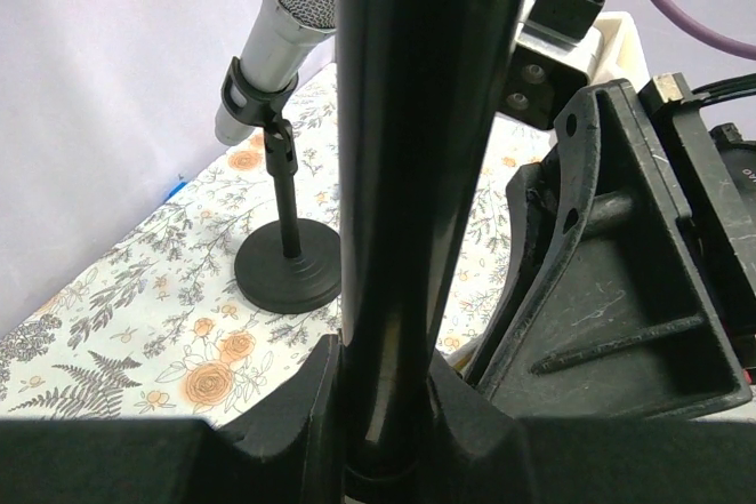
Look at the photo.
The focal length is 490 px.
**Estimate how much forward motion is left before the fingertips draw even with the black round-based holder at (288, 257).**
24 cm.

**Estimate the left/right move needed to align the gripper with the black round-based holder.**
Left: 9 cm.

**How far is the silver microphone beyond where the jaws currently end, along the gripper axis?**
18 cm.

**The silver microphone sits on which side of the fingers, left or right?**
Left.

